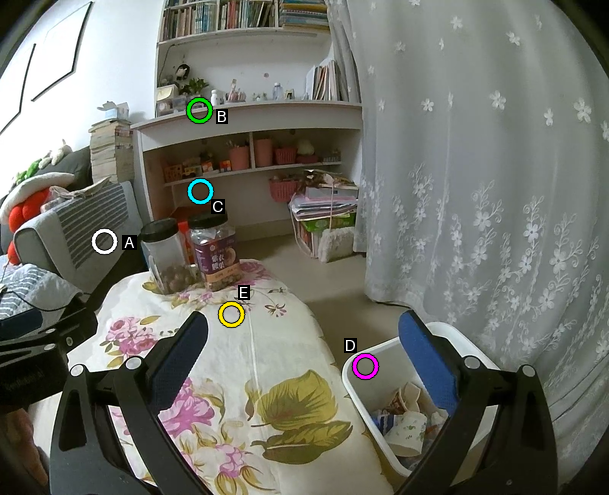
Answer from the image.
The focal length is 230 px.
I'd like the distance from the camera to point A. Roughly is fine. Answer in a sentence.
The depth is 683mm.

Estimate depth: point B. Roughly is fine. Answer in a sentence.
The depth is 683mm.

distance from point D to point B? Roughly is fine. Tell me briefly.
Roughly 911mm in a straight line.

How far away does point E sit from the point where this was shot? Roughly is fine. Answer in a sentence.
It's about 423mm away.

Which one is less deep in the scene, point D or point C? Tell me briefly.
point D

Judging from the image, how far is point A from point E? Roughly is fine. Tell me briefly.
731mm or so.

